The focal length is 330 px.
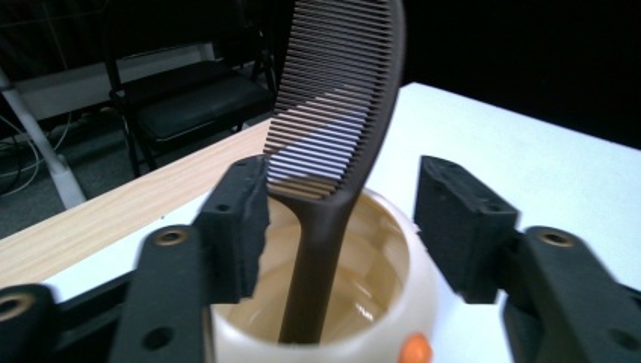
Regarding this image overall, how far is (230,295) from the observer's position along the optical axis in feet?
0.264

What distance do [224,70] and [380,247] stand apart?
1.094 m

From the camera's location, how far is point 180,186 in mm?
336

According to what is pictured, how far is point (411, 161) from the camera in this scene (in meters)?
0.339

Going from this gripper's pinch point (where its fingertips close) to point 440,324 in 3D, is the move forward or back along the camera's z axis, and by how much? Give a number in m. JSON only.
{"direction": "forward", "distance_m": 0.092}

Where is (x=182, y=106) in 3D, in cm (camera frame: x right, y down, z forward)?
(-38.6, -21.0, 91.2)

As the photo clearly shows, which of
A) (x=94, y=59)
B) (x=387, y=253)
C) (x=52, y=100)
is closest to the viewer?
(x=387, y=253)

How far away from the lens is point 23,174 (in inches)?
53.11

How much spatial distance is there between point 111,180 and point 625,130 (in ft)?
5.366

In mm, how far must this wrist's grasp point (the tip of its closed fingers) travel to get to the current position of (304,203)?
23

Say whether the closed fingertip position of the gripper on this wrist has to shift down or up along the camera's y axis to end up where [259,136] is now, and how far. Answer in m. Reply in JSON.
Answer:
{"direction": "up", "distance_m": 0.058}

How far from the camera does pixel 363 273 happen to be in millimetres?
185

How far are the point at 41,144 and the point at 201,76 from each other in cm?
71.3

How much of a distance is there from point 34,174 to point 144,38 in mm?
1046

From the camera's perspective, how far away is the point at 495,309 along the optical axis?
21.1 cm

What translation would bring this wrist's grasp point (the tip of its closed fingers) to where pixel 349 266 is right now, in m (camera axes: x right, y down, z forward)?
(0.007, 0.048, 0.080)

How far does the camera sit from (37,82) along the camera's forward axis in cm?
116.6

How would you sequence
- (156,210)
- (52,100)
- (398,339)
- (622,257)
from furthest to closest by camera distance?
(52,100), (156,210), (622,257), (398,339)

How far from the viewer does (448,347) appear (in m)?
0.192

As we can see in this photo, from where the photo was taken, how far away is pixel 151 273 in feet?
0.204

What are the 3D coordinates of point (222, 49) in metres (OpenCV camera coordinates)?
(-0.608, -0.825, 2.034)

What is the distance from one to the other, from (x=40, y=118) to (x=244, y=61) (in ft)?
4.093

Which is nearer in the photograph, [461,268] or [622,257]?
[461,268]

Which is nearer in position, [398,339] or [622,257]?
[398,339]

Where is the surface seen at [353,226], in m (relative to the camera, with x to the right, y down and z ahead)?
(0.017, 0.024, 0.175)

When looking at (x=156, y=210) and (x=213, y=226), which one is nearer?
(x=213, y=226)

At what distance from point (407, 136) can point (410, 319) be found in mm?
294
